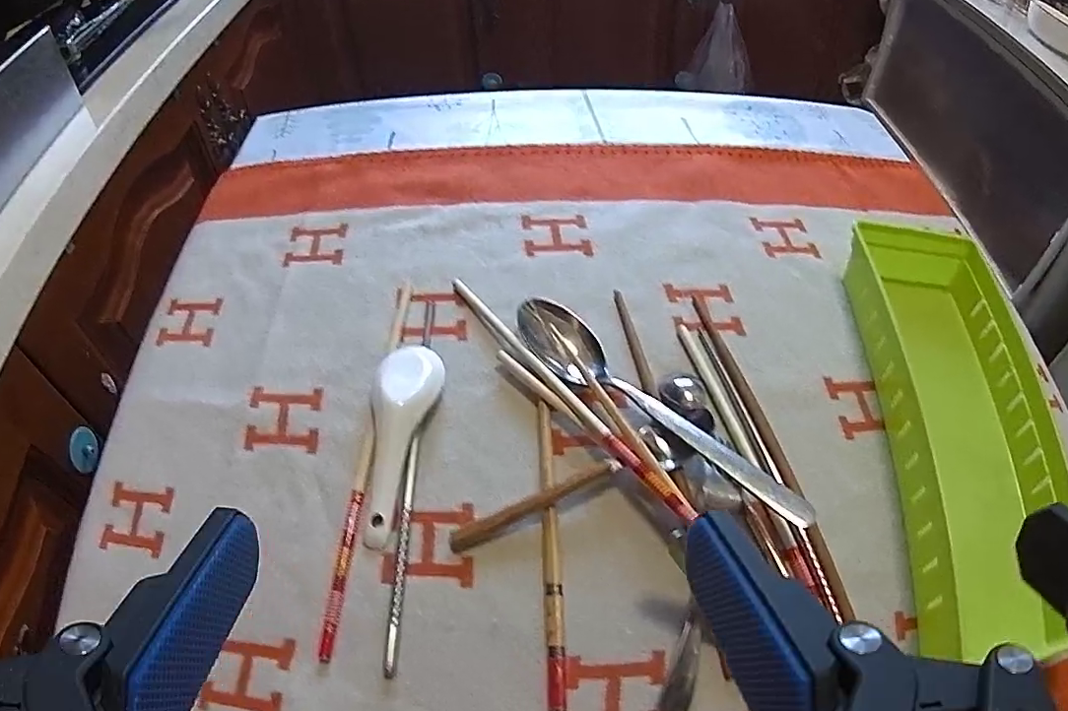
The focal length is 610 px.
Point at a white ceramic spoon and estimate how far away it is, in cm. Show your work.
Position in the image: (410, 381)
Edge pixels: (364, 508), (421, 347)
Span in pixels = sqrt((421 - 364)^2 + (508 - 347)^2) = 171 px
Physical span ≈ 9.7 cm
Distance from the camera = focal length * physical span / span in pixels = 610 * 9.7 / 171 = 34.6 cm
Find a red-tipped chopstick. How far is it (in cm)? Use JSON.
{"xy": [367, 448], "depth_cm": 32.0}
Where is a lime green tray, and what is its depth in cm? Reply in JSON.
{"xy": [968, 420], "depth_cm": 29.4}
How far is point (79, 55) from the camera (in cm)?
50.1
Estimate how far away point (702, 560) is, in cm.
10.3
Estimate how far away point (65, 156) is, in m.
0.393
